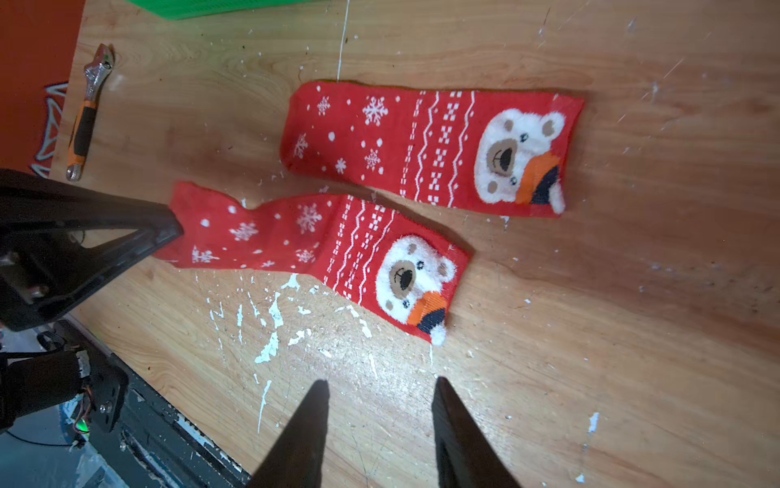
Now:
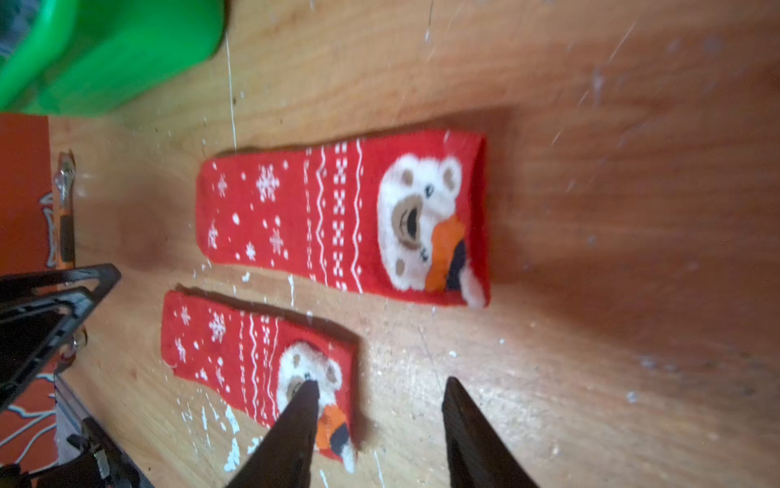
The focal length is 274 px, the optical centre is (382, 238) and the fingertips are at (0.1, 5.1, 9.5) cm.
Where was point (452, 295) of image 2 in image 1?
[535, 207]
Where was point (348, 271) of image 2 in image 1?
[444, 186]
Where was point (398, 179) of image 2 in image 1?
[501, 125]
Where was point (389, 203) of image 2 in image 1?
[489, 142]
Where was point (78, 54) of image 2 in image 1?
out of view
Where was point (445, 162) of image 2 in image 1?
[548, 116]
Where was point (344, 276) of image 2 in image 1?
[439, 190]
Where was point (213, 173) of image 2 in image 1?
[313, 95]
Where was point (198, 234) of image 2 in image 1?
[282, 144]
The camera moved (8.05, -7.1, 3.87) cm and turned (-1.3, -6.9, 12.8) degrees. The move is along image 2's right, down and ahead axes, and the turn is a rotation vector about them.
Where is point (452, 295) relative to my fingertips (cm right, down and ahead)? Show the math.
Same point in image 1: (535, 207)
Lens distortion: small
Corrected for the turn = (535, 207) rotated by (1.3, 6.9, -12.8) degrees = (569, 158)
Parallax in y = 158 − 295 = -137 px
Pixels from centre = 158 − 238 = -80 px
Depth = (focal length × move down − pixels from centre × move ahead) / parallax = (274 × (-7.1) − (-80) × 3.87) / (-137) = (-1945.4 − (-309.6)) / (-137) = -1635.8 / (-137) = 11.9 cm
Right of the camera ≈ 3.1 cm
Down from the camera ≈ 2.3 cm
Offset = (right, down, depth) − fingertips = (3.1, 2.3, 11.9) − (0.1, 5.1, 9.5) = (3.0, -2.8, 2.4) cm
Would closing now pinch that exact spot? no
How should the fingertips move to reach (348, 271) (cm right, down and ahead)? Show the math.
Same point in image 1: (444, 186)
Lens distortion: small
Corrected for the turn = (444, 186) rotated by (1.3, 6.9, -12.8) degrees = (465, 161)
Parallax in x = 465 − 348 = 117 px
Pixels from centre = 465 − 382 = 83 px
Depth = (focal length × move right − pixels from centre × move ahead) / parallax = (274 × 8.05 − 83 × 3.87) / 117 = (2205.7 − 321.21) / 117 = 1884.49 / 117 = 16.1 cm
Right of the camera ≈ -2.0 cm
Down from the camera ≈ 1.8 cm
Offset = (right, down, depth) − fingertips = (-2.0, 1.8, 16.1) − (0.1, 5.1, 9.5) = (-2.1, -3.3, 6.6) cm
Would closing now pinch that exact spot? no
